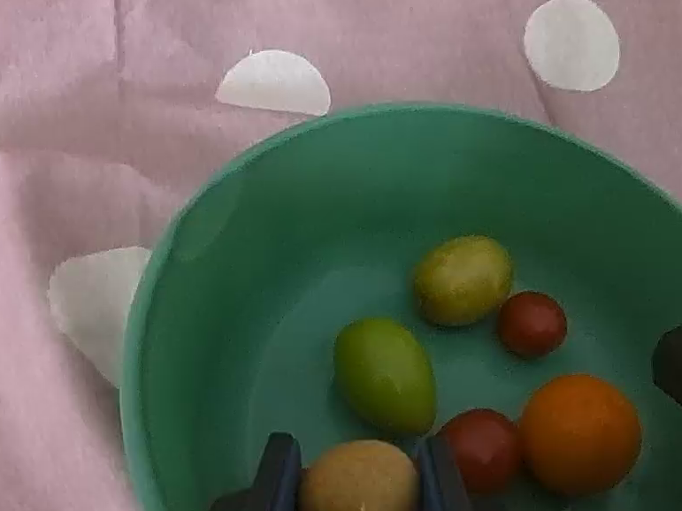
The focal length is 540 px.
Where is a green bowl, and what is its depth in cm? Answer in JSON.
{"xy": [223, 234], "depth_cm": 16.2}
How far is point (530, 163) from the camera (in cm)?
20.3
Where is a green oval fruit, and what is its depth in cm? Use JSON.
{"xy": [384, 373], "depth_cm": 17.9}
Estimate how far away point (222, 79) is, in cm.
30.2
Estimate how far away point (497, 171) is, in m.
0.208
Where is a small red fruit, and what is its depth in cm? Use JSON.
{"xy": [532, 323], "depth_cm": 21.2}
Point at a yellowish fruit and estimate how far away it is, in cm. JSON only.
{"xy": [357, 495], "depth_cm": 10.7}
